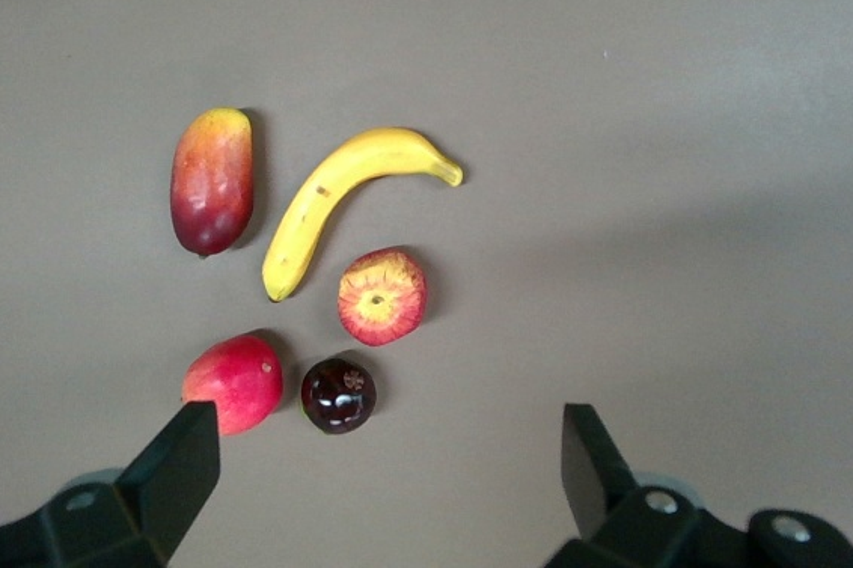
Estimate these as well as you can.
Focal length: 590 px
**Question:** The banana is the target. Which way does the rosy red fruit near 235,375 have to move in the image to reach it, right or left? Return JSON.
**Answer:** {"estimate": "right"}

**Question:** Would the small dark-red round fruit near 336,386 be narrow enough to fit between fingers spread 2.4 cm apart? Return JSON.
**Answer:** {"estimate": false}

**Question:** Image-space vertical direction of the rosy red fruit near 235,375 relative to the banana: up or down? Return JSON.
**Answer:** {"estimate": "down"}

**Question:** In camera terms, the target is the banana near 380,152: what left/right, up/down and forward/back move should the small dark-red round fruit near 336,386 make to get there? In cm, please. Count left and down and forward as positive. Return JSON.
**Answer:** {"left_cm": -3.5, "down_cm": -18.4, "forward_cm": -0.1}

